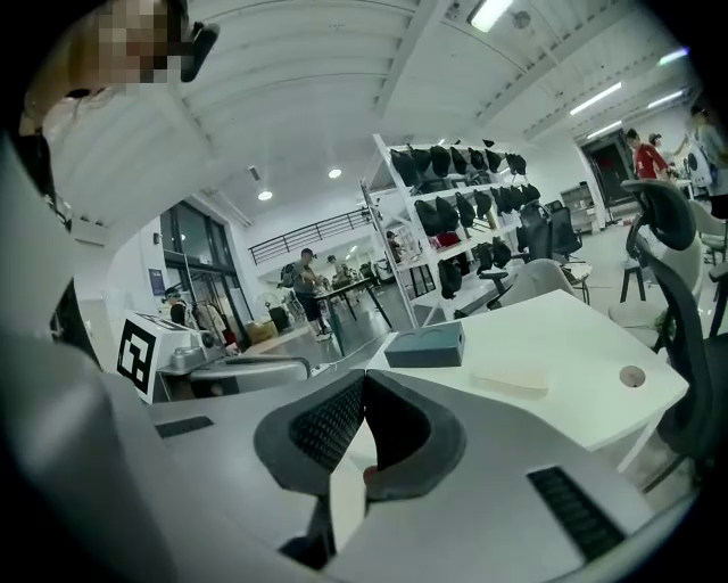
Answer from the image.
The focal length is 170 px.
1. What's the range from the camera to the pale cream oblong case at (512, 380)?
0.30 meters
2. From this vantage point, how far off is the point at (222, 278)?
4.33 meters
3. Please estimate how far the pale cream oblong case at (512, 380) lies from the point at (248, 318).
6.49 meters
4. How far does the camera sit from the teal rectangular box at (425, 346)?
0.49 meters
5. Report the depth difference of the point at (387, 174) with respect to the point at (481, 195).
0.26 meters
6. Could you estimate how far the point at (239, 350) is from the camera?
3.21 meters
7. the point at (248, 318) further than 13 meters from cam
No
8. What's the depth to the point at (518, 368)?
0.32 meters
